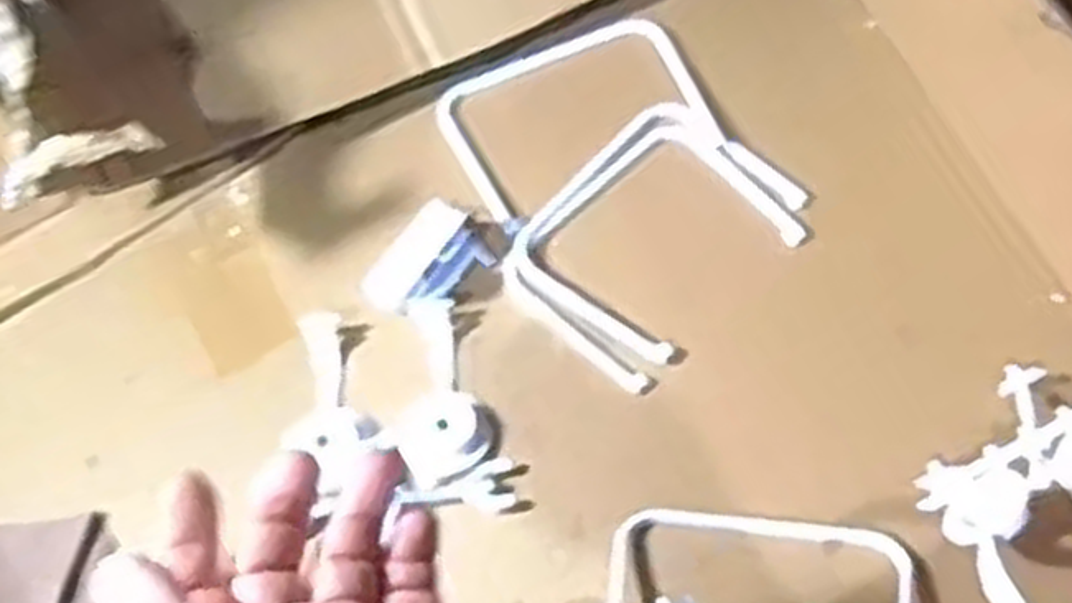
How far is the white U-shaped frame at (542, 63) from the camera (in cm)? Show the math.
Endpoints: (461, 170), (672, 37)
Real span ≈ 13.8 cm
Apparent span = √((672 - 461)² + (170 - 37)²) = 249 px
Focal length ≈ 1230 px
Distance from the camera = focal length × real span / apparent span = 1230 × 13.8 / 249 = 68.2 cm
